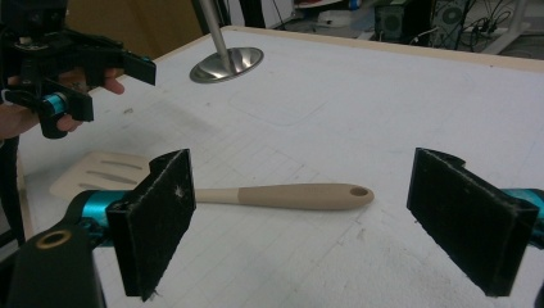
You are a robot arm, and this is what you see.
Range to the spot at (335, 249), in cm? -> About 20.7 cm.
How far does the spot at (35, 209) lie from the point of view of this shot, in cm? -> Somewhere near 32.9 cm.
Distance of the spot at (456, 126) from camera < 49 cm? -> Yes.
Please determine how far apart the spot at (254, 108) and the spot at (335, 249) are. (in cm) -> Best guess: 23.8 cm.
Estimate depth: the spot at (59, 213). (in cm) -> Somewhere near 31.3 cm.
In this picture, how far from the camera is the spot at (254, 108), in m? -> I'd say 0.390 m.
